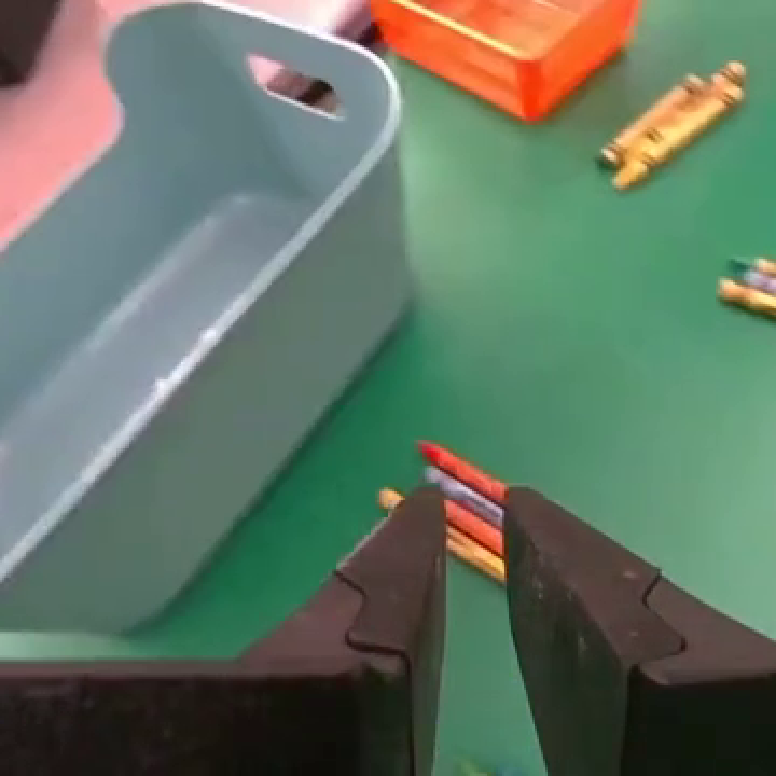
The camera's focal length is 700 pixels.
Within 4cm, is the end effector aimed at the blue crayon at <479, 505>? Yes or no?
No.
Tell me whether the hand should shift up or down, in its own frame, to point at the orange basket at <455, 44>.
Up.
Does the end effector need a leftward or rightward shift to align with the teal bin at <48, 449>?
Left.
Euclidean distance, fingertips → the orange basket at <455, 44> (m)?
0.363m.
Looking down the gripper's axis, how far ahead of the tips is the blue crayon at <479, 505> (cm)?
17.3cm.
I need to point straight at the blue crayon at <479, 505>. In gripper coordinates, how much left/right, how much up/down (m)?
Right 0.019m and down 0.094m.
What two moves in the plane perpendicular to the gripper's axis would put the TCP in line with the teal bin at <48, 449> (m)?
Left 0.204m and down 0.098m.
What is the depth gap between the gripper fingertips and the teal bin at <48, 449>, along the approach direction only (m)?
0.239m.
